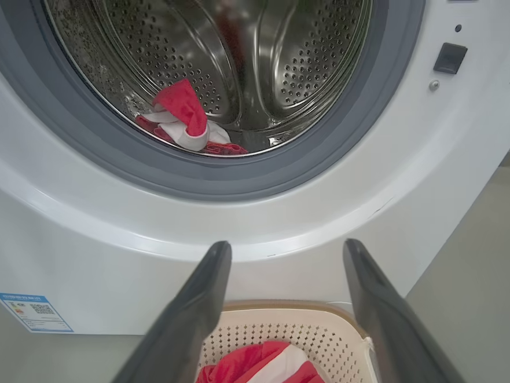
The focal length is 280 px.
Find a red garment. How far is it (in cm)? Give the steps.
Position in the image: (177, 96)
Opposite edges: (168, 87), (192, 135)
Size in the image = √((192 - 168)² + (135 - 87)²) = 54 px
Physical size ≈ 5.8 cm
Distance from the camera = focal length × physical size / size in the image = 280 × 5.8 / 54 = 30.1 cm
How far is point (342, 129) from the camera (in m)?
0.249
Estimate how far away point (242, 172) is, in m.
0.283
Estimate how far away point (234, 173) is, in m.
0.282
